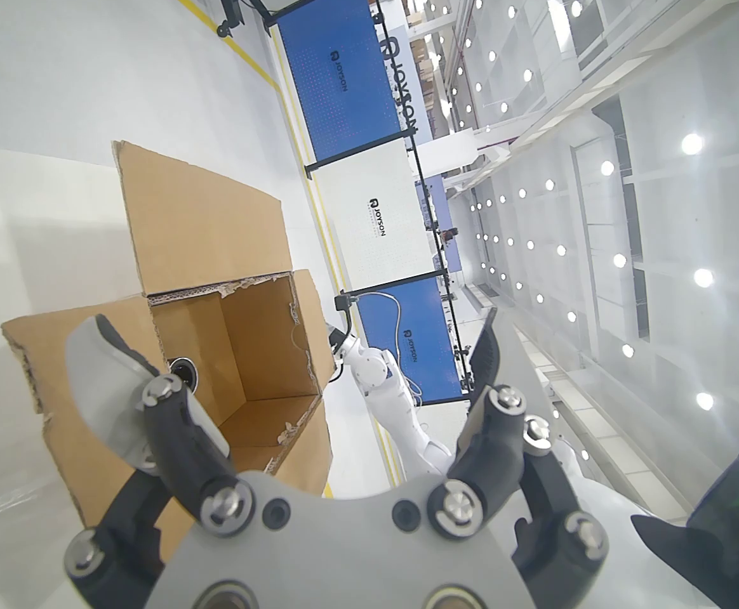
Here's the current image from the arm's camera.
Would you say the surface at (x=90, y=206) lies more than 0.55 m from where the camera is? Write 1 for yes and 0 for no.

0

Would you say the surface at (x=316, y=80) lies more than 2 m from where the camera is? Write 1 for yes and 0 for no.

1

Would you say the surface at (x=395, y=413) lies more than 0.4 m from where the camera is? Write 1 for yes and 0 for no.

1

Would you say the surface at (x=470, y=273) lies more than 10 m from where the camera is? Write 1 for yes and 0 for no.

0

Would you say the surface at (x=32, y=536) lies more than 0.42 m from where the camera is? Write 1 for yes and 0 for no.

0

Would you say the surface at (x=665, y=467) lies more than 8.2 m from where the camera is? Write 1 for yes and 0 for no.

0

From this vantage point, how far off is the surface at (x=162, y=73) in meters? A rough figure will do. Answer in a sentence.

The surface at (x=162, y=73) has a depth from the camera of 1.3 m.

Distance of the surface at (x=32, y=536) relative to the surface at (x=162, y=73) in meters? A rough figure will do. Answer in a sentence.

As the crow flies, the surface at (x=162, y=73) to the surface at (x=32, y=536) is 1.9 m.

